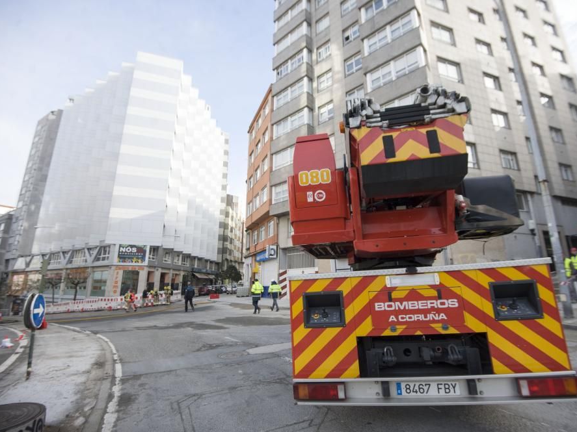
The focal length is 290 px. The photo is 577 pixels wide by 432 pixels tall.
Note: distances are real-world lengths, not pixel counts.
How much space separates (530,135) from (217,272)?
54.4m

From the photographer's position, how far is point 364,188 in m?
2.87

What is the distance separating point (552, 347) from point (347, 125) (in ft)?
8.78

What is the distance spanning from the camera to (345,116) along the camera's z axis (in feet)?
10.2

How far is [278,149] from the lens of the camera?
25099mm

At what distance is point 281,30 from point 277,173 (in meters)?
15.5

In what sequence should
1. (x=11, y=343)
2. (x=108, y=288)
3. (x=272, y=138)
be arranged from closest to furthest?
(x=11, y=343)
(x=272, y=138)
(x=108, y=288)

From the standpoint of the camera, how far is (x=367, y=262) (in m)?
3.77

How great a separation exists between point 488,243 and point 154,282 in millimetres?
36486

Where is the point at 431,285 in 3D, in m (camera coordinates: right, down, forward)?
(1.33, 0.64, 2.63)

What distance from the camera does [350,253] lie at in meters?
4.14

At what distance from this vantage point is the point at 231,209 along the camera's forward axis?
261 feet

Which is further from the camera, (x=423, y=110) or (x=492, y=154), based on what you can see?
(x=492, y=154)

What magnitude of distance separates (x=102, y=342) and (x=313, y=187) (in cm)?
846

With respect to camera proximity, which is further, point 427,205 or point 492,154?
point 492,154

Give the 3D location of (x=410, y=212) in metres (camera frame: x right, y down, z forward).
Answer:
(1.40, -0.04, 3.27)

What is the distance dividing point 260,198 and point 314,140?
82.3 feet

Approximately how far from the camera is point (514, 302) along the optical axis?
251 centimetres

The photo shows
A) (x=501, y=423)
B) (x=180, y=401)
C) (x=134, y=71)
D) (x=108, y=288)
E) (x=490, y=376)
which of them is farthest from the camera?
(x=134, y=71)

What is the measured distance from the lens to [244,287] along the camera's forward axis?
30.1 m

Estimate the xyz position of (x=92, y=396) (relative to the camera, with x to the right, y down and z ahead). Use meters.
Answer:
(-2.72, 2.52, 4.20)

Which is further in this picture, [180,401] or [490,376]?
[180,401]

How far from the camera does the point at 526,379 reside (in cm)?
230
